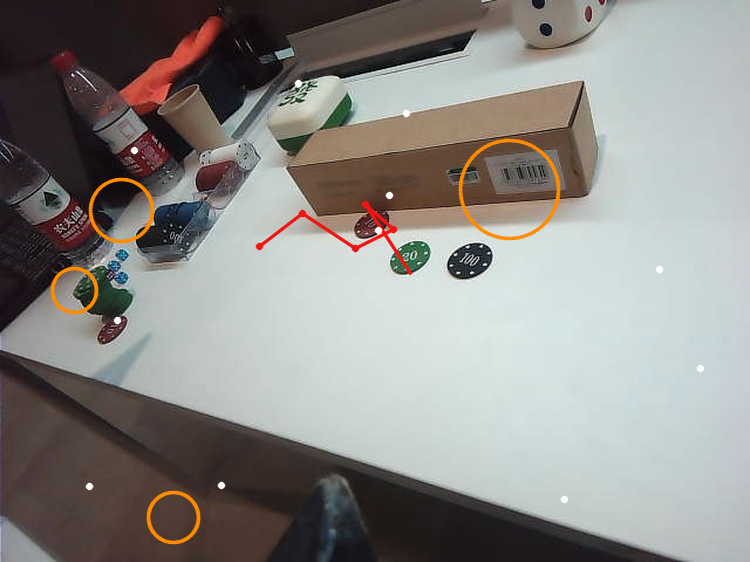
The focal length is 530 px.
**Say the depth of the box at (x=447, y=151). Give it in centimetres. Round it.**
45 centimeters.

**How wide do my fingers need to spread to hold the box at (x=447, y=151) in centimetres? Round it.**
9 centimeters.

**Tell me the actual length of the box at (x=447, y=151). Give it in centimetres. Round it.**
29 centimeters.

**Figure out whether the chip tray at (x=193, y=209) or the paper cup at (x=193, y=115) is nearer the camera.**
The chip tray.

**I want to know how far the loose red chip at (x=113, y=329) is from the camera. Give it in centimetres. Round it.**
62 centimeters.

